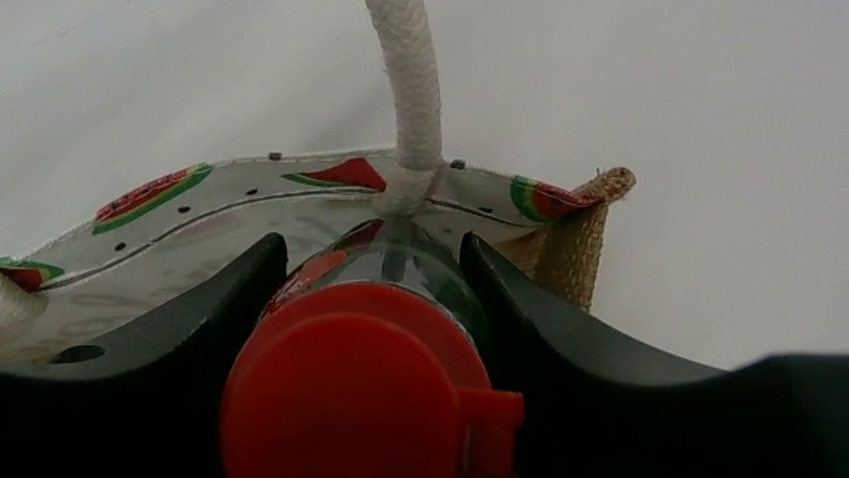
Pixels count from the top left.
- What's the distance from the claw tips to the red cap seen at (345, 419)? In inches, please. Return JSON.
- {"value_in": 3.2}
